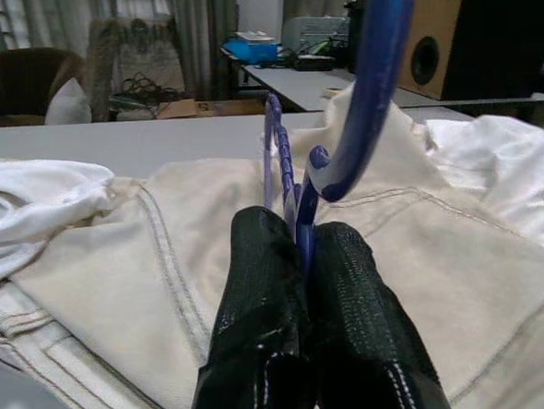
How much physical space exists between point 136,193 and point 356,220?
0.162 metres

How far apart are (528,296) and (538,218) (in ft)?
0.297

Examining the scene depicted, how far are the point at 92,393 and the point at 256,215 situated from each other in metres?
0.133

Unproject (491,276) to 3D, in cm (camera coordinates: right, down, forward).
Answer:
(12.3, 4.0, 21.0)

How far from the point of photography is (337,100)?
0.318m

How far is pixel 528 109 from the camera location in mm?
909

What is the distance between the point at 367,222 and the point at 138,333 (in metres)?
0.166

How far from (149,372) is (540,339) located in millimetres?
177

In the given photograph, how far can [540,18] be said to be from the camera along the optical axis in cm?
80.2

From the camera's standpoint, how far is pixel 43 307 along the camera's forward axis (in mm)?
194

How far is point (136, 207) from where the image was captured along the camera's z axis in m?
0.259

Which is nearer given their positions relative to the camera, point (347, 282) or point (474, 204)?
point (347, 282)

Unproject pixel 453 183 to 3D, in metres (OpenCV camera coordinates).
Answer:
(0.145, -0.017, 0.302)

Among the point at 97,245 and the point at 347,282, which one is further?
the point at 97,245

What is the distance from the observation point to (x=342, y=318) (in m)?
0.063

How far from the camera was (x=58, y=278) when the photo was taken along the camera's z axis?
208mm

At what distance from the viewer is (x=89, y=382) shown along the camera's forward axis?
0.169 meters

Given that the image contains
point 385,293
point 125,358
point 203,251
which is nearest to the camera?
point 385,293

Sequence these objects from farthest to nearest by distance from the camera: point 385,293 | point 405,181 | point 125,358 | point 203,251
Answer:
point 405,181, point 203,251, point 125,358, point 385,293

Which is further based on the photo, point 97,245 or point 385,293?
point 97,245

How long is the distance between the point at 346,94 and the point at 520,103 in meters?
0.764

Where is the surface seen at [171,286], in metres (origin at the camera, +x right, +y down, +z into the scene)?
(-0.055, 0.045, 0.204)

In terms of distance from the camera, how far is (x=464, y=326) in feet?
0.611
